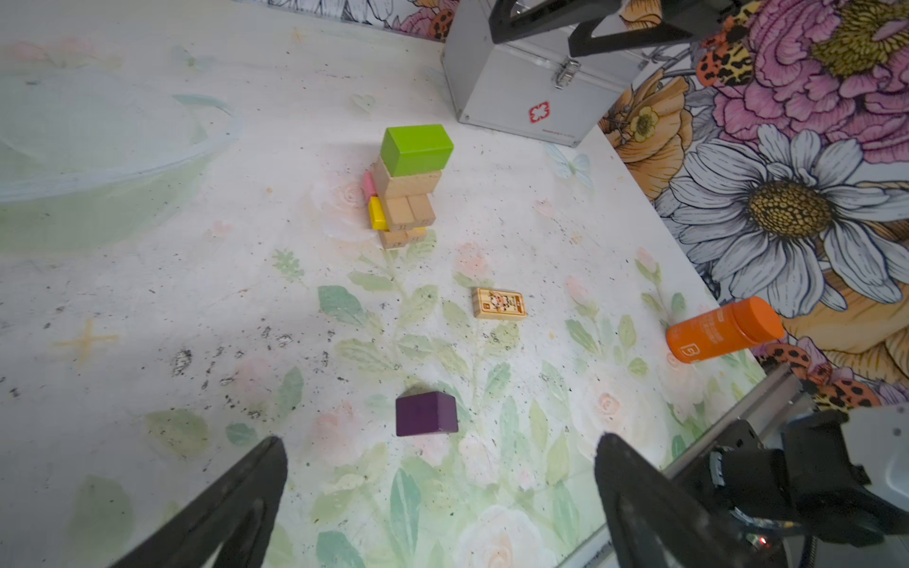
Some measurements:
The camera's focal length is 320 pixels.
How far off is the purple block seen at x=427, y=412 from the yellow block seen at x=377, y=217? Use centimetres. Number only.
18.2
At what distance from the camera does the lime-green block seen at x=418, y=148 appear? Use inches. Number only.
11.3
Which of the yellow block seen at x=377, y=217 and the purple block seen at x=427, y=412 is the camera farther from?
yellow block
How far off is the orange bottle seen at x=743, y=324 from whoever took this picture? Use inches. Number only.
14.8
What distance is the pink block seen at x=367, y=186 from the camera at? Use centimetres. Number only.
34.5
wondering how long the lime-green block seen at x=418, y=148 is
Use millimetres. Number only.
69
